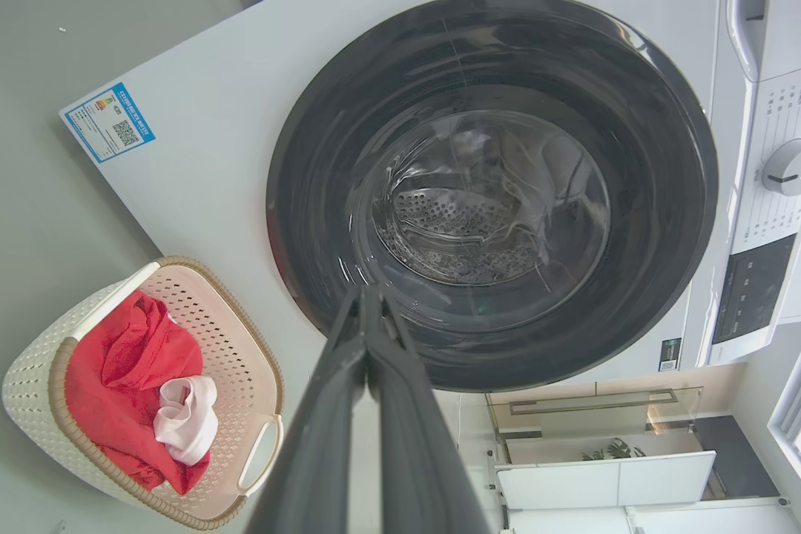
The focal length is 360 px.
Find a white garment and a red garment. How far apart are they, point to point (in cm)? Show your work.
White garment: at (187, 421), depth ~ 47.2 cm
Red garment: at (137, 351), depth ~ 44.8 cm
Gap in the image plane ~ 11.0 cm
Depth gap = 47.2 - 44.8 = 2.4 cm
Total distance = sqrt(gap in the image plane**2 + depth gap**2) = sqrt(11.0**2 + 2.4**2) = 11.3 cm
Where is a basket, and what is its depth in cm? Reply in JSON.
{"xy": [176, 280], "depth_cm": 47.5}
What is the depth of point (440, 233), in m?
0.511
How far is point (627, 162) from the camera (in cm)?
35.0
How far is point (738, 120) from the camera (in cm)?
32.9
